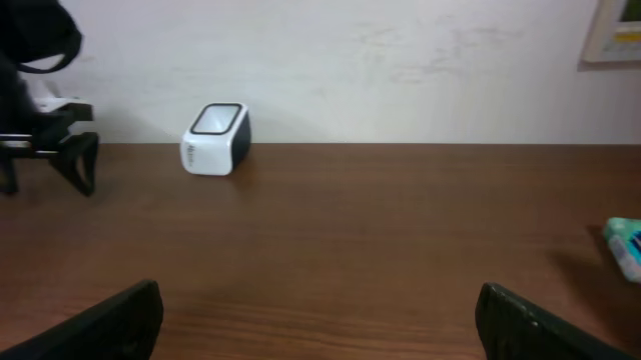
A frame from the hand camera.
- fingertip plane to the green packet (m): 0.19
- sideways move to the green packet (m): 0.30 to the right
